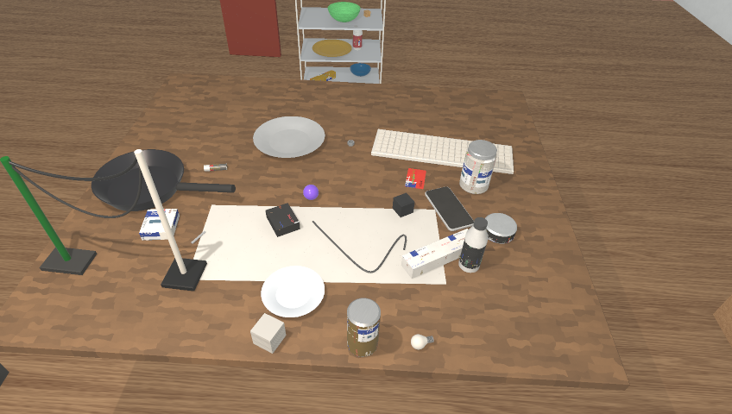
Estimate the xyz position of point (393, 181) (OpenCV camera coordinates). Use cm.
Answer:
(8.0, -7.5, 138.5)

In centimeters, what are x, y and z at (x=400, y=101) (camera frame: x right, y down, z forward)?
(12.6, -38.2, 170.8)

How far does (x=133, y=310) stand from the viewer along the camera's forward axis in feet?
3.42

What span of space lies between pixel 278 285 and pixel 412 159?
0.59m

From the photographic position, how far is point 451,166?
1.44 metres

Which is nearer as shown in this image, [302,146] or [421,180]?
[421,180]

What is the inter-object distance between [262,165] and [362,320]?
27.32 inches

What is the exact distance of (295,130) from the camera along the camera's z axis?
1550 mm

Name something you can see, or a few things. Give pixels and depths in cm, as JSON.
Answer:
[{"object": "bulb", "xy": [420, 341], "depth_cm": 97.7}, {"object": "can", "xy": [362, 327], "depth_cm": 89.7}, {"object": "keyboard", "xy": [433, 149], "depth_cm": 147.5}, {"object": "box", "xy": [154, 225], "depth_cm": 119.3}]

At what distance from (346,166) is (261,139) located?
29.6cm

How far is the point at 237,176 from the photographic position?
4.533ft

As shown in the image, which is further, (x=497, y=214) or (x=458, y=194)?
(x=458, y=194)

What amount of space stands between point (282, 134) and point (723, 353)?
6.749 feet

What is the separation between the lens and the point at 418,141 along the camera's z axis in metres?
1.51

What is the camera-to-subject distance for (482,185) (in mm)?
1329

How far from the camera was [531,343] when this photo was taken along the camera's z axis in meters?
1.01

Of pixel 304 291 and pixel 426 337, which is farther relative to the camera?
pixel 304 291

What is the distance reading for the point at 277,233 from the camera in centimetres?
120.3
